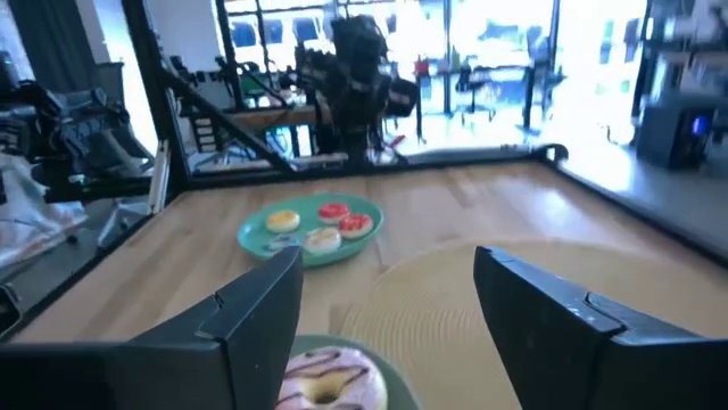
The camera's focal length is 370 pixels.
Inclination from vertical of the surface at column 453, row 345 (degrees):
89
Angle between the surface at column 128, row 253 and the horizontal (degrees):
0
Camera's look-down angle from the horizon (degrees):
23
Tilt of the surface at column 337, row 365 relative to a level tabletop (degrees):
8
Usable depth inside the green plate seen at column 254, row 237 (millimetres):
21
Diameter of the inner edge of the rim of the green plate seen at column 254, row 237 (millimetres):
179
